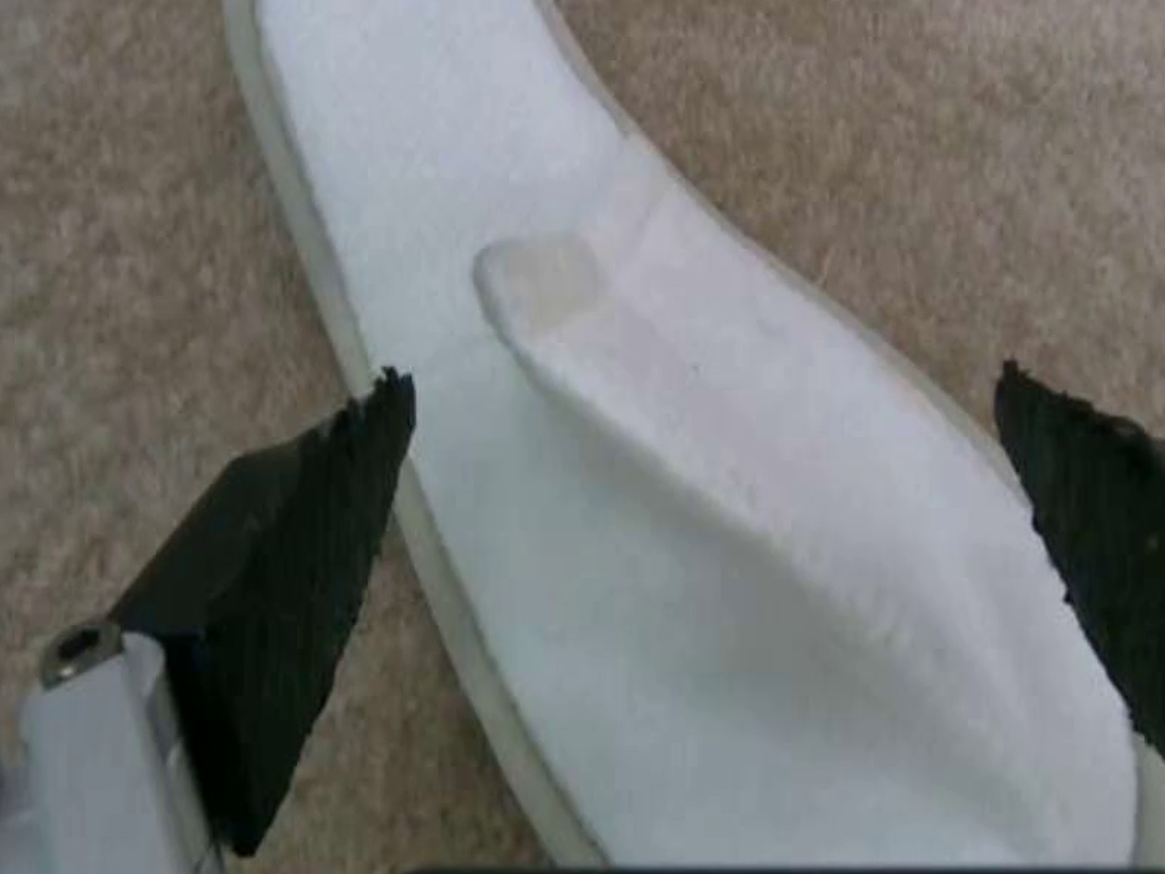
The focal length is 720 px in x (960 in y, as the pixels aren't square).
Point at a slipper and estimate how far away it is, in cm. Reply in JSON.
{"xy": [740, 583], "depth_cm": 13.5}
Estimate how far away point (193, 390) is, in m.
0.166
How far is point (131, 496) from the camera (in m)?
0.155
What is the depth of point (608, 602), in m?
0.141
